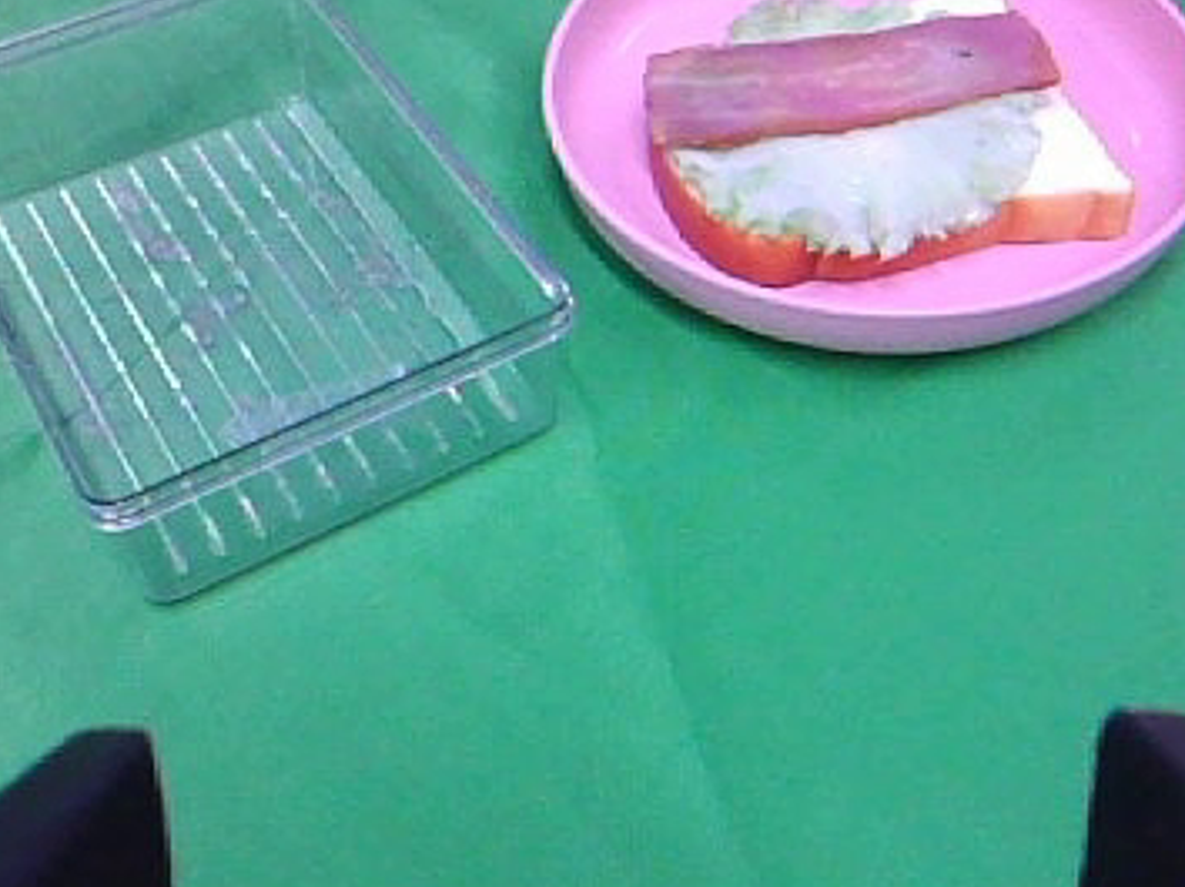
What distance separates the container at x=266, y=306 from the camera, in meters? 0.500
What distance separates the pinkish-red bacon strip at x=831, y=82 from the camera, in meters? 0.520
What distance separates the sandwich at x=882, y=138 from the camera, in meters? 0.504
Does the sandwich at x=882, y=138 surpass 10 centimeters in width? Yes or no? yes
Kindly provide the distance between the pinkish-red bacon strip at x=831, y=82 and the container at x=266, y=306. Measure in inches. 7.4
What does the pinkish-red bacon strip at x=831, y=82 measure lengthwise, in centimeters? 12.6
